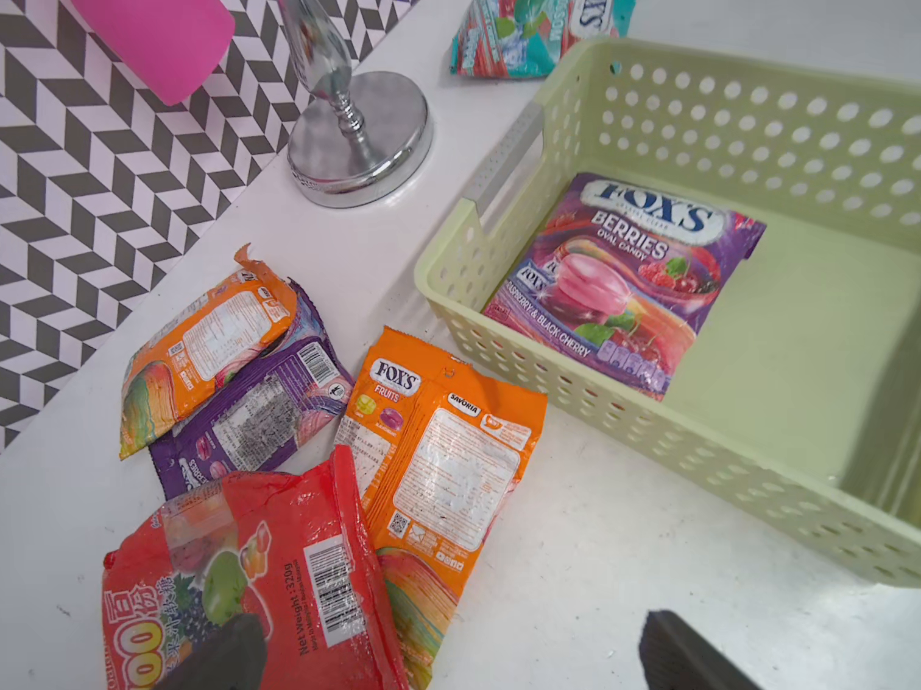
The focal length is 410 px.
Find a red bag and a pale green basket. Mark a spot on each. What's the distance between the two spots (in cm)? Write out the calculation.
Red bag: at (257, 546), depth ≈ 23.3 cm
Pale green basket: at (817, 414), depth ≈ 22.9 cm
Gap in the image plane ≈ 32.3 cm
Depth gap = 23.3 - 22.9 = 0.4 cm
Distance = √(gap in the image plane² + depth gap²) = √(32.3² + 0.4²) = 32.3 cm
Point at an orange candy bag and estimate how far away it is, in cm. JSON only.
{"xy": [196, 353], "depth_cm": 30.4}
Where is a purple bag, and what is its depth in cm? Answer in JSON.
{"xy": [285, 397], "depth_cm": 30.1}
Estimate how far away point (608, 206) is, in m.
0.276
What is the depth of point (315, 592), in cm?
22.2
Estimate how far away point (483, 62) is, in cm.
37.7
